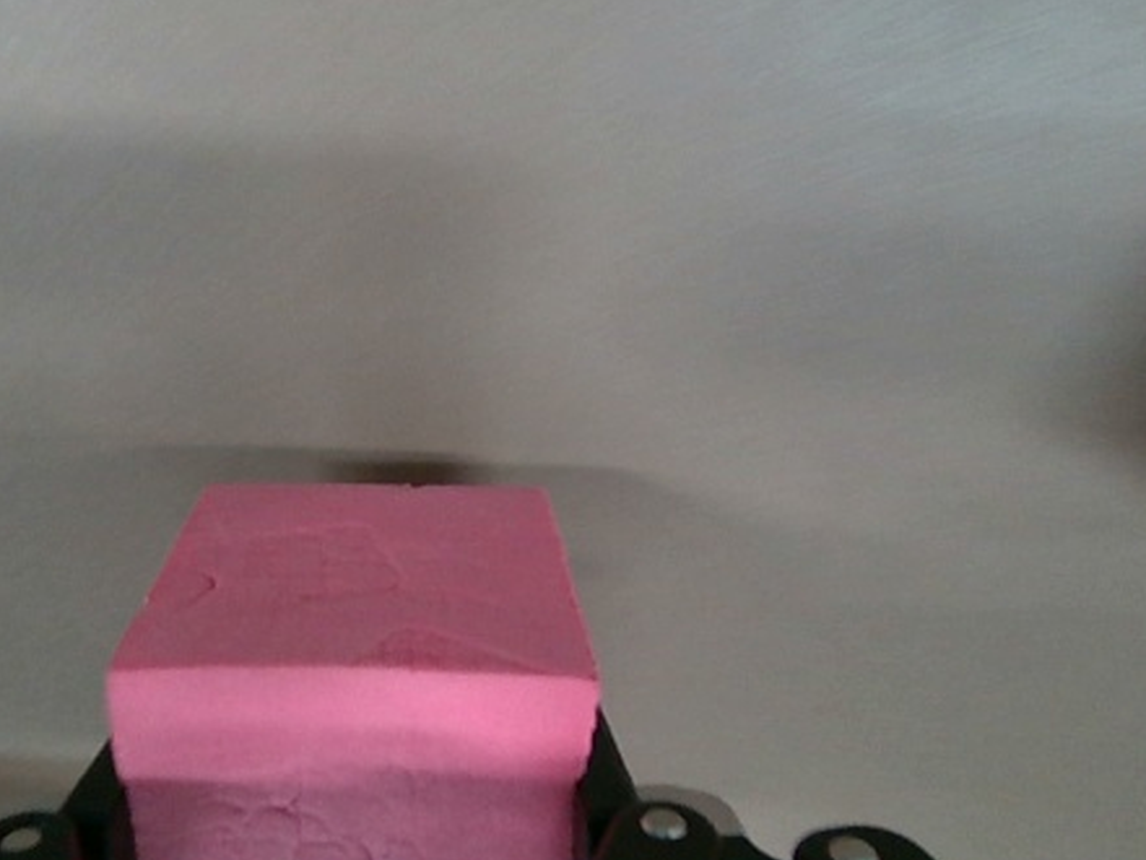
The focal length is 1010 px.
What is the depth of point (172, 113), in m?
0.188
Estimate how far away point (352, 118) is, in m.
0.187
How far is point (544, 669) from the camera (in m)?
0.117
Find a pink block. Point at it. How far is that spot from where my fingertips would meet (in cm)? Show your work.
Where the fingertips would meet: at (366, 728), depth ≈ 16.4 cm
Pink block: at (354, 684), depth ≈ 11.5 cm
Ahead = object depth - fingertip depth = 11.5 - 16.4 = -4.9 cm
Right of the fingertips ≈ 0.2 cm
Down from the fingertips ≈ -2.3 cm
Total distance = √(ahead² + right² + down²) = √((-4.9)² + 0.2² + (-2.3)²) = 5.4 cm
